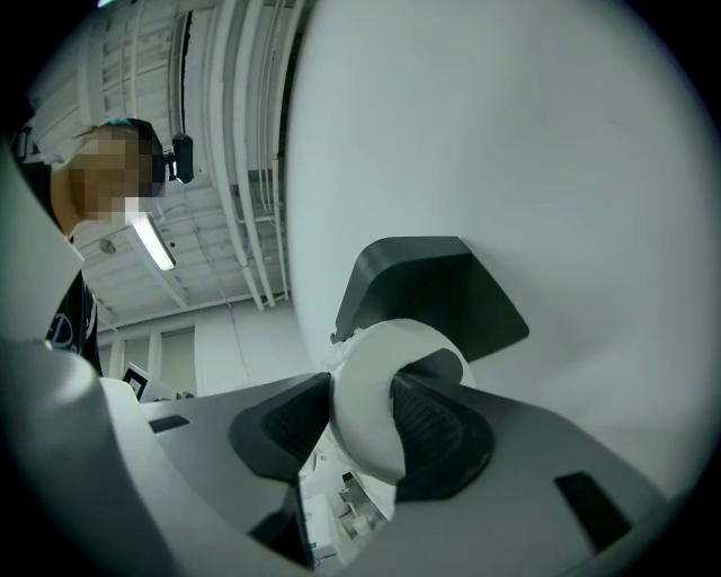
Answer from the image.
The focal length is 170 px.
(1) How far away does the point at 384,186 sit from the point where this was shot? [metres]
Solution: It's 0.214 metres away.
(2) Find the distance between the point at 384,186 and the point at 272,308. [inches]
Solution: Approximately 108.4 inches.
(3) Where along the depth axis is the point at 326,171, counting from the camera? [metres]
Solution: It's 0.394 metres away.
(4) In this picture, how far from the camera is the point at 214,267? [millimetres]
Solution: 1901 millimetres.
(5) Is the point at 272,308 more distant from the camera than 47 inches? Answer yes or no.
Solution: yes
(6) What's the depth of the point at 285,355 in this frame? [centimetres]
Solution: That's 208.2 centimetres.
